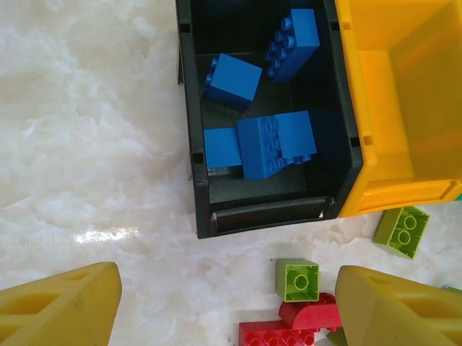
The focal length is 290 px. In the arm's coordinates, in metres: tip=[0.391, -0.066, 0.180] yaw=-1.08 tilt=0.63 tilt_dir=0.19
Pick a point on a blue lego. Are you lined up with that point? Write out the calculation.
Blue lego: at (296, 42)
Where the gripper would land if it went straight down: (188, 239)
Error right in the picture ≈ 0.074 m
Error up in the picture ≈ 0.153 m
Picture right, in the arm's axes = (cos(yaw), sin(yaw)) = (cos(-1.08), sin(-1.08)) = (0.471, -0.882)
Picture up, in the arm's axes = (-sin(yaw), cos(yaw)) = (0.882, 0.471)
Move = error right · picture right + error up · picture up = 0.074 · (0.471, -0.882) + 0.153 · (0.882, 0.471) = (0.170, 0.007) m
Target = tip + move = (0.391, -0.066) + (0.170, 0.007) = (0.561, -0.059) m
Distance to move = √(0.170² + 0.007²) = 0.170 m
Lined up (within 0.02 m)? 0.170 ≥ 0.02, so no
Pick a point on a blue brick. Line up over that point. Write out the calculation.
Blue brick: at (221, 142)
Where the gripper would land if it went straight down: (188, 239)
Error right in the picture ≈ 0.022 m
Error up in the picture ≈ 0.079 m
Picture right, in the arm's axes = (cos(yaw), sin(yaw)) = (cos(-1.08), sin(-1.08)) = (0.471, -0.882)
Picture up, in the arm's axes = (-sin(yaw), cos(yaw)) = (0.882, 0.471)
Move = error right · picture right + error up · picture up = 0.022 · (0.471, -0.882) + 0.079 · (0.882, 0.471) = (0.080, 0.018) m
Target = tip + move = (0.391, -0.066) + (0.080, 0.018) = (0.471, -0.048) m
Distance to move = √(0.080² + 0.018²) = 0.082 m
Lined up before moving (within 0.02 m)? 0.082 ≥ 0.02, so no
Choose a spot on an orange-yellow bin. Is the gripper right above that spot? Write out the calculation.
Orange-yellow bin: at (403, 43)
Where the gripper would land if it went straight down: (188, 239)
Error right in the picture ≈ 0.202 m
Error up in the picture ≈ 0.189 m
Picture right, in the arm's axes = (cos(yaw), sin(yaw)) = (cos(-1.08), sin(-1.08)) = (0.471, -0.882)
Picture up, in the arm's axes = (-sin(yaw), cos(yaw)) = (0.882, 0.471)
Move = error right · picture right + error up · picture up = 0.202 · (0.471, -0.882) + 0.189 · (0.882, 0.471) = (0.262, -0.089) m
Target = tip + move = (0.391, -0.066) + (0.262, -0.089) = (0.653, -0.155) m
Distance to move = √(0.262² + (-0.089)²) = 0.277 m
Lined up (within 0.02 m)? 0.277 ≥ 0.02, so no
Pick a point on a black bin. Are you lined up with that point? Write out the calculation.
Black bin: at (310, 191)
Where the gripper would land if it went straight down: (188, 239)
Error right in the picture ≈ 0.109 m
Error up in the picture ≈ 0.044 m
Picture right, in the arm's axes = (cos(yaw), sin(yaw)) = (cos(-1.08), sin(-1.08)) = (0.471, -0.882)
Picture up, in the arm's axes = (-sin(yaw), cos(yaw)) = (0.882, 0.471)
Move = error right · picture right + error up · picture up = 0.109 · (0.471, -0.882) + 0.044 · (0.882, 0.471) = (0.090, -0.075) m
Target = tip + move = (0.391, -0.066) + (0.090, -0.075) = (0.481, -0.141) m
Distance to move = √(0.090² + (-0.075)²) = 0.117 m
Lined up (within 0.02 m)? 0.117 ≥ 0.02, so no
